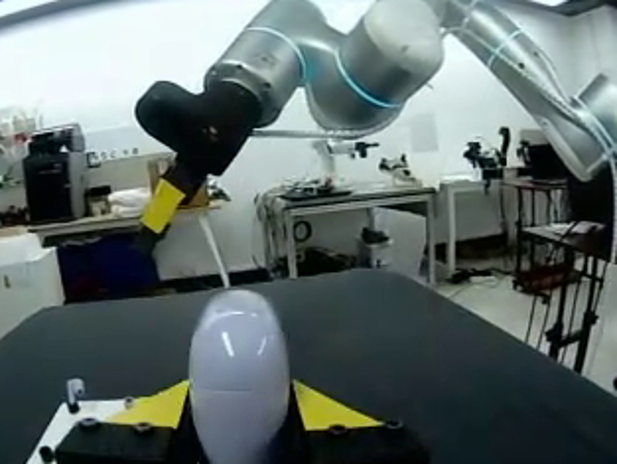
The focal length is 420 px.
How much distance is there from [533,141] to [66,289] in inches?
164.79

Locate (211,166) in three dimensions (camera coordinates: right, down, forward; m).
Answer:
(-0.083, -0.057, 0.353)

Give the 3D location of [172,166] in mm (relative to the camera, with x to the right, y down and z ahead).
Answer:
(-111, -54, 326)

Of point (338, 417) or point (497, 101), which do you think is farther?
point (497, 101)

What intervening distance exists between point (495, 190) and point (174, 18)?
307.5 cm

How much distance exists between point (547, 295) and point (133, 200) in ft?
9.403

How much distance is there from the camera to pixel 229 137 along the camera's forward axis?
379 mm

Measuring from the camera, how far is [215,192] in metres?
2.910

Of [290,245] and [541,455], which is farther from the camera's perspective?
[290,245]

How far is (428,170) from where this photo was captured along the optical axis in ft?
9.101

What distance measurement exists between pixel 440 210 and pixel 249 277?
159.9 centimetres

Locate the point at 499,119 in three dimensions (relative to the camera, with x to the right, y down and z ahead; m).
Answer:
(1.792, -1.013, 3.467)

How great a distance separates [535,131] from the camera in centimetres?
356.2

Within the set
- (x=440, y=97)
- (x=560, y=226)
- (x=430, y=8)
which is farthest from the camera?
(x=440, y=97)

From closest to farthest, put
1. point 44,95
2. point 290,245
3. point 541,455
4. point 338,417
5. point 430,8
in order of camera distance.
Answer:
point 338,417 → point 541,455 → point 430,8 → point 290,245 → point 44,95

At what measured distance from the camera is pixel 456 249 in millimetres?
3473

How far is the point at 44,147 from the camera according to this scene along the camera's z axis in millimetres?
2397

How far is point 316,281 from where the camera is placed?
2.486 feet

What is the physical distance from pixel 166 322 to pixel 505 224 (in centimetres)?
354.6

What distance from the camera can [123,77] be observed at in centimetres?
281.9

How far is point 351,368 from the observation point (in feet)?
1.407

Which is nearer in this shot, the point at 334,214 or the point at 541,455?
the point at 541,455

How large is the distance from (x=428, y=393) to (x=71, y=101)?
3.291 m
